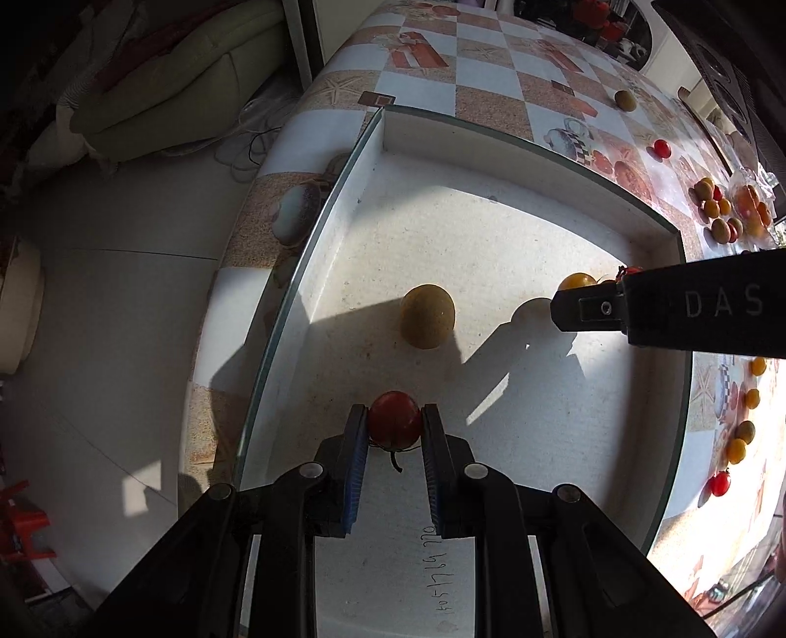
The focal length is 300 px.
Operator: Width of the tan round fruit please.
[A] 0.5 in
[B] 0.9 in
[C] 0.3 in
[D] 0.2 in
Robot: [B]
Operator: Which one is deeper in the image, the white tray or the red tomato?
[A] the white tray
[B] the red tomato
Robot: [A]
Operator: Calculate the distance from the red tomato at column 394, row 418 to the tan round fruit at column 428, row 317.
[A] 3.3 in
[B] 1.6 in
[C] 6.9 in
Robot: [B]
